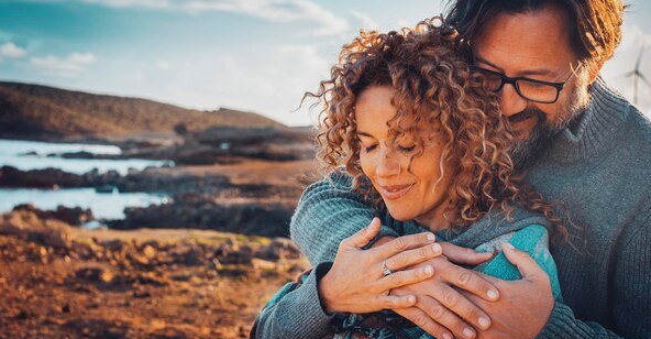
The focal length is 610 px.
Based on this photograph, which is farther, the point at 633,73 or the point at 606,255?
the point at 633,73

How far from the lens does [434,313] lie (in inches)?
87.4

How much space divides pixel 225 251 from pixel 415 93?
22.8ft

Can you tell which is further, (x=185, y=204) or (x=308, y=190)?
(x=185, y=204)

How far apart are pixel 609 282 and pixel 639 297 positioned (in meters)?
0.16

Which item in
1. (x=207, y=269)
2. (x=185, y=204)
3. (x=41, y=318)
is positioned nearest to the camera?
(x=41, y=318)

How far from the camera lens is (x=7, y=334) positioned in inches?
213

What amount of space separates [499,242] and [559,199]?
44 cm

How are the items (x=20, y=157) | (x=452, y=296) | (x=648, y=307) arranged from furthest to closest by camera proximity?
(x=20, y=157) → (x=648, y=307) → (x=452, y=296)

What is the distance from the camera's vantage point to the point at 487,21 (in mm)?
2831

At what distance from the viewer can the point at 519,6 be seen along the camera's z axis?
109 inches

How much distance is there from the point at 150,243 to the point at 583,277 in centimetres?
800

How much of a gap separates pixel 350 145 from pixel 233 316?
403cm

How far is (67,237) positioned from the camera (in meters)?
9.31

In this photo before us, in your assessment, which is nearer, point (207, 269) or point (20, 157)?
point (207, 269)

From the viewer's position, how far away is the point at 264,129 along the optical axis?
45.7 meters

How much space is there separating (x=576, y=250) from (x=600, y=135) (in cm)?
53

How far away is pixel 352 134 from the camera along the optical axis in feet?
9.99

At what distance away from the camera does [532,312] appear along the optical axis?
2.18m

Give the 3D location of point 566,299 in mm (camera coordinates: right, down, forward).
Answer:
(1101, 594, 2771)

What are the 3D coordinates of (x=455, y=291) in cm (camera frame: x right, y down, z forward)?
(47, 44, 221)

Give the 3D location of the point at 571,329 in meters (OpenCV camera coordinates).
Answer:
(0.90, 0.58, 2.21)

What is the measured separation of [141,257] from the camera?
8.67 metres
